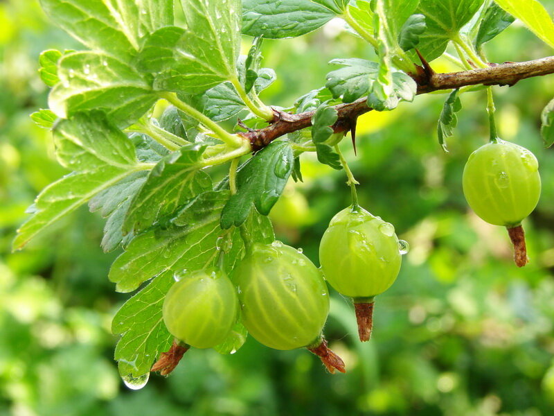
point-to-point distance the thorn at <354, 133>–the ripe gooseberry at <359, 260> (centimeters): 2.4
depth at the ripe gooseberry at <359, 260> (centimeters): 16.2
distance from the spot at pixel <164, 50> to the serrated leaf at <154, 295> (centimeters): 4.6
